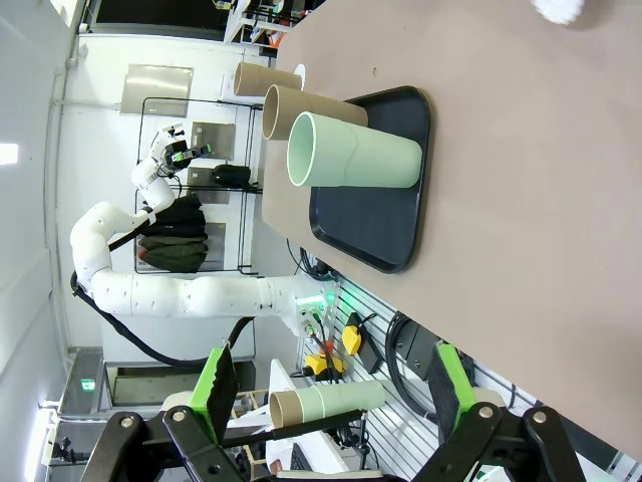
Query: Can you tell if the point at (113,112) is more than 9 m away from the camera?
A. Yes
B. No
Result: B
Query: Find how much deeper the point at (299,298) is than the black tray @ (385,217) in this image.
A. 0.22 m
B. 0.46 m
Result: B
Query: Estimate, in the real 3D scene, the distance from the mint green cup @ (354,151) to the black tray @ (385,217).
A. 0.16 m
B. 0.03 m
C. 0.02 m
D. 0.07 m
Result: A
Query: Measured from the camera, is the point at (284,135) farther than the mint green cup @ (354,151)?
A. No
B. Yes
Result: B
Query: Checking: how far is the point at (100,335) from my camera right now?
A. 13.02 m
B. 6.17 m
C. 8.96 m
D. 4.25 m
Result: D
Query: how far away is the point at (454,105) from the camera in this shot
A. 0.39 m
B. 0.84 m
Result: A
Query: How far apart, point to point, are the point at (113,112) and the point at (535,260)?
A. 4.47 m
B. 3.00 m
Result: A
